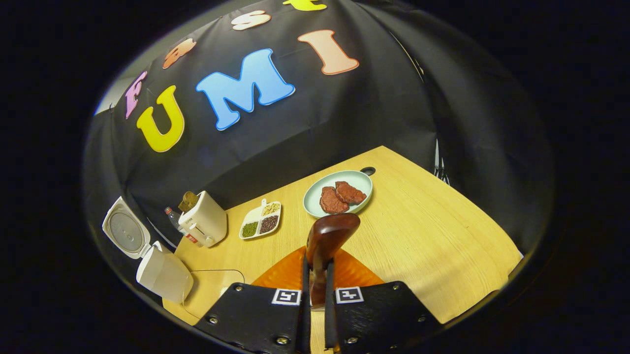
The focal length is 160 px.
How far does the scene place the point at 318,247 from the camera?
90mm

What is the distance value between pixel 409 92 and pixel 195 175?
106.2 centimetres

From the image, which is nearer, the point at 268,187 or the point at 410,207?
the point at 410,207

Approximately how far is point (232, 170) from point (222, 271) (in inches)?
18.09

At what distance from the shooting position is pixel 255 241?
1.367 feet

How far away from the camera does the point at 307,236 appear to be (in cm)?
36.1

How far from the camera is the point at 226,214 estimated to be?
2.035ft

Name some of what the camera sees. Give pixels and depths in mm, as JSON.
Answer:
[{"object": "pale green plate", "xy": [315, 194], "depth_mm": 487}, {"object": "wooden spoon", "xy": [329, 236], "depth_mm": 84}]

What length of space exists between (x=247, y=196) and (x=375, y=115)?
0.685 m

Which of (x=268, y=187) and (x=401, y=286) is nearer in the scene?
(x=401, y=286)

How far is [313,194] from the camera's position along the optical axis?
1.593 ft

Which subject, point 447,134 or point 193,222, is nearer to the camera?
point 193,222

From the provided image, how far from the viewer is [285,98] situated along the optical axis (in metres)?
0.523

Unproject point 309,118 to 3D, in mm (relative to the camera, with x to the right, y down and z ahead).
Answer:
(-27, -262, 564)

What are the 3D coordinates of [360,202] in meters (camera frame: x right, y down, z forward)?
(0.105, 0.062, 0.366)

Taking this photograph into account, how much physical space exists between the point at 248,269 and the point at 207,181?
51.0 centimetres

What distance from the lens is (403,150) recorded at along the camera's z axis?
0.635 m

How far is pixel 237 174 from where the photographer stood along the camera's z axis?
24.73 inches
